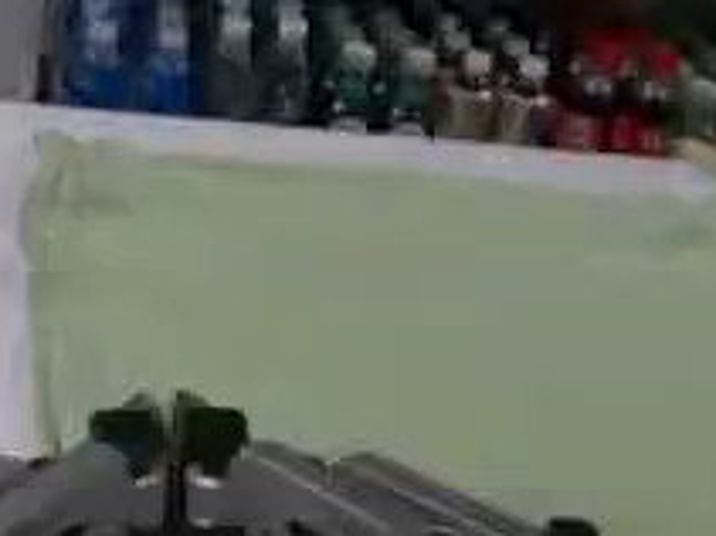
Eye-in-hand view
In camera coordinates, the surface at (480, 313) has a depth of 42.8 centimetres.
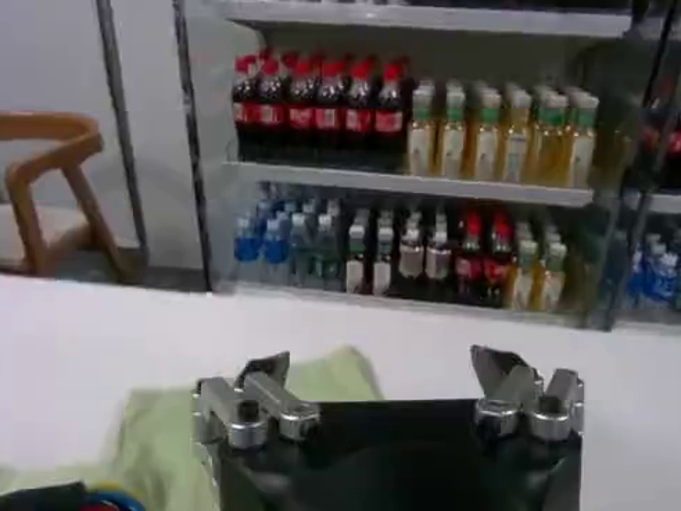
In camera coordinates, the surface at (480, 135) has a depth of 103.6 centimetres.
